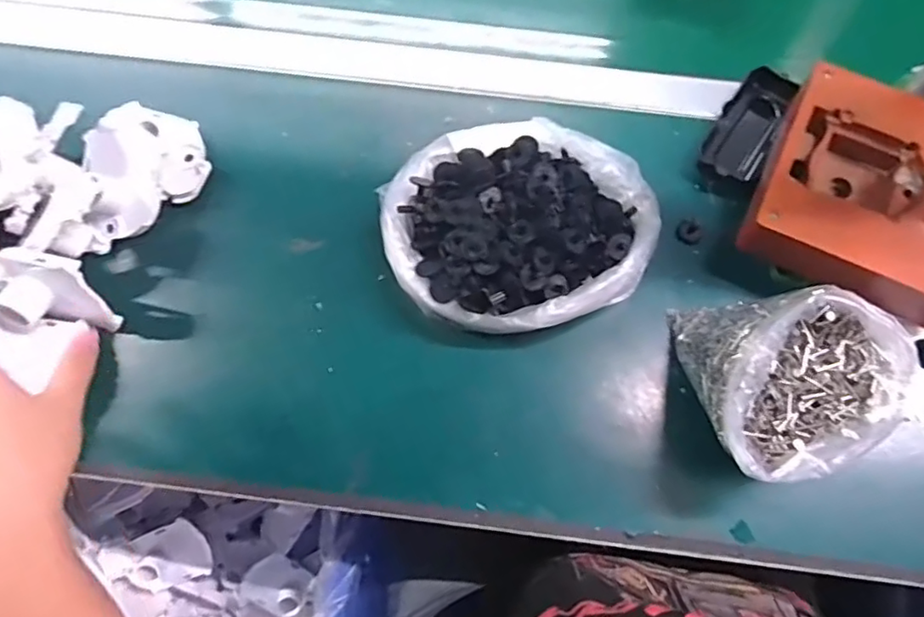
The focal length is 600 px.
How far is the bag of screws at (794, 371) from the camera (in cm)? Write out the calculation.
Opposite edges: (677, 357), (919, 357)
Real span ≈ 15.4 cm
Span in pixels = 919 - 677 = 242 px
Distance = focal length · real span / span in pixels = 600 · 15.4 / 242 = 38.2 cm
